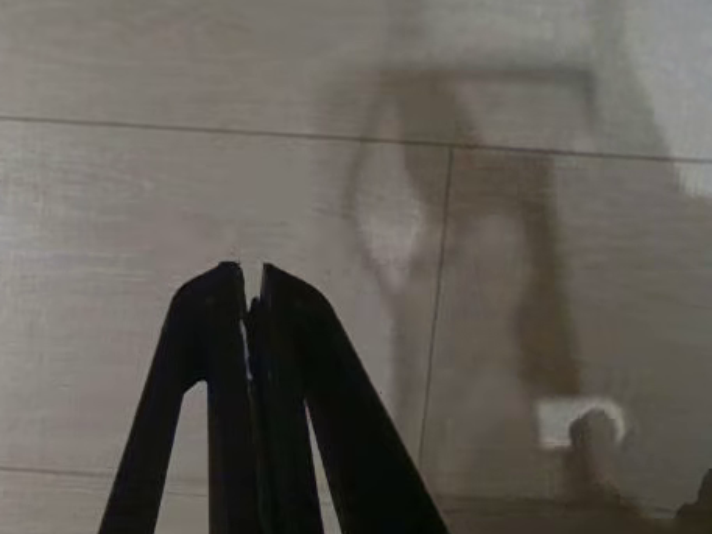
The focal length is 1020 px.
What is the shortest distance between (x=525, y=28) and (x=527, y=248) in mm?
117

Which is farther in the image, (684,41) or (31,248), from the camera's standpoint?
(684,41)

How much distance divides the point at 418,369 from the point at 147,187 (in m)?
0.181

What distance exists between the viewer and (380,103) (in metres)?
0.565

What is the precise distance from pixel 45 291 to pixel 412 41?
0.239m

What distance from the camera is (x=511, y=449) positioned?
0.590 m

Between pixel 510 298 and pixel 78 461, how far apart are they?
0.842ft

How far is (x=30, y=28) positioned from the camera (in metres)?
0.531

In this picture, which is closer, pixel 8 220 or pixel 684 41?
pixel 8 220

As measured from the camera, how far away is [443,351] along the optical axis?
0.580 m

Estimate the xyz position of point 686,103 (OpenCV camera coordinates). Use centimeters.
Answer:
(17.1, -8.6, 59.2)

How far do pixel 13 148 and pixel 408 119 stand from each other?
8.45 inches

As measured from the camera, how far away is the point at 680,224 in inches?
23.48

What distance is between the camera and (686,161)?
1.950 ft

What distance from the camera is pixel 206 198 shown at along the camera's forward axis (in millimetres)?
553

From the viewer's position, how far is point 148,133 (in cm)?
54.6

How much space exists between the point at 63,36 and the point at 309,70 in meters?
0.133

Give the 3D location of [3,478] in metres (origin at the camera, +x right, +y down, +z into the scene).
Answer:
(-0.198, 0.119, 0.543)

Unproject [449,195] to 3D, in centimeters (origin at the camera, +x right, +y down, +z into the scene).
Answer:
(4.8, -3.8, 57.5)

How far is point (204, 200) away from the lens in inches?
21.77
